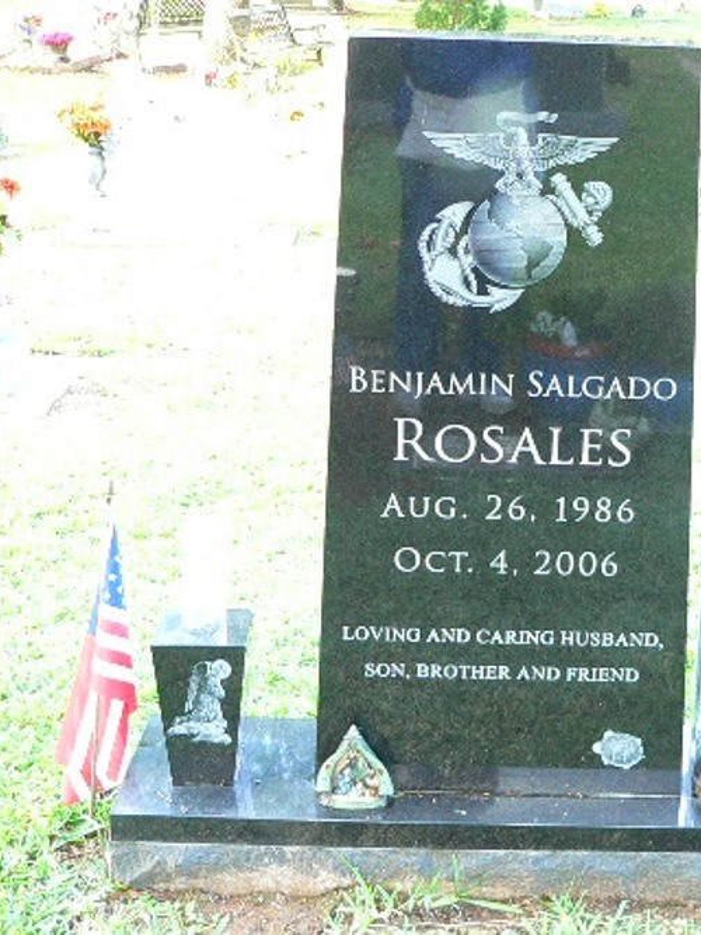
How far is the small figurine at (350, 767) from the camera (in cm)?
396.3
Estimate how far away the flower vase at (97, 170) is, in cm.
1285.2
